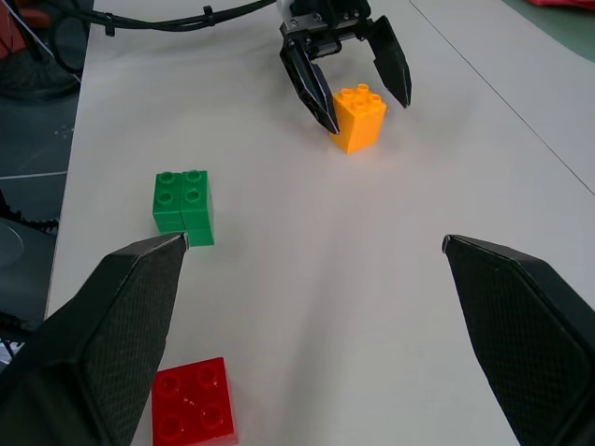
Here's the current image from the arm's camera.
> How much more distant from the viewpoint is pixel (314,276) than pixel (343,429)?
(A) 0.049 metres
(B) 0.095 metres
(A)
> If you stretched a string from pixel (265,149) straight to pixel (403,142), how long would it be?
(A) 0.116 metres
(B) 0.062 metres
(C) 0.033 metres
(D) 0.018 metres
(A)
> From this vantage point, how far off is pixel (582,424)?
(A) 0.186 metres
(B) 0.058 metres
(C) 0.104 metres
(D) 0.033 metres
(B)
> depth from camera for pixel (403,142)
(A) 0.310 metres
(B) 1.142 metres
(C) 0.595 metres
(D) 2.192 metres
(A)
